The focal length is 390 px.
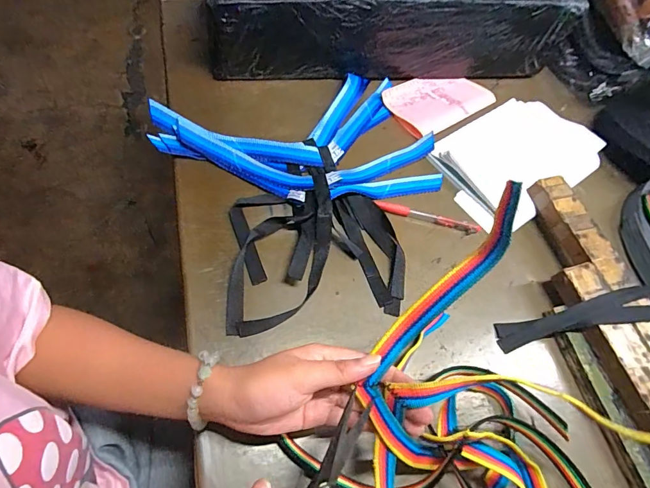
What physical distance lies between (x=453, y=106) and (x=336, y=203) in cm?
26.4

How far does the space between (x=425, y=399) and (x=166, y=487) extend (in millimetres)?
359

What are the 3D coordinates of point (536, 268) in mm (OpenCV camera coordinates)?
(249, 29, 490)

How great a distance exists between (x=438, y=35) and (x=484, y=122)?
13.9 centimetres

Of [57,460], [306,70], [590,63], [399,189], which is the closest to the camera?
[57,460]

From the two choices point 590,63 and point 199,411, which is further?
point 590,63

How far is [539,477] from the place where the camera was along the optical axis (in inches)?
13.59

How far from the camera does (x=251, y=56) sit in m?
0.527

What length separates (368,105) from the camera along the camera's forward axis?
561 millimetres

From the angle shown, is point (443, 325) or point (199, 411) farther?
point (443, 325)

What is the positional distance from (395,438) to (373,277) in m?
0.179

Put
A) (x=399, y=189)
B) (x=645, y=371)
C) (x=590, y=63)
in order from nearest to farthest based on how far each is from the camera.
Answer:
(x=645, y=371) < (x=399, y=189) < (x=590, y=63)

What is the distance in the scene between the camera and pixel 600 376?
418 mm

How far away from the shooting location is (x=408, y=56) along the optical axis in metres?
0.566

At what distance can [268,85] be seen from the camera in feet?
1.866

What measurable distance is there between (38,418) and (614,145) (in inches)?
28.53

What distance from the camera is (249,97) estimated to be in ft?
1.852

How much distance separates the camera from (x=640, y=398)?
395 mm

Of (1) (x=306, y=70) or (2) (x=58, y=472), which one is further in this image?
(1) (x=306, y=70)

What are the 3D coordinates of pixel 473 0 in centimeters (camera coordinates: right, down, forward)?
(18.8, -31.2, 52.2)

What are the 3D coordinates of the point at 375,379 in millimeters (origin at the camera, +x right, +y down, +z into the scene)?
(36, 100, 294)

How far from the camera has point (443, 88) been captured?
61.7cm

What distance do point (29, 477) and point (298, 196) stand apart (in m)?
0.340
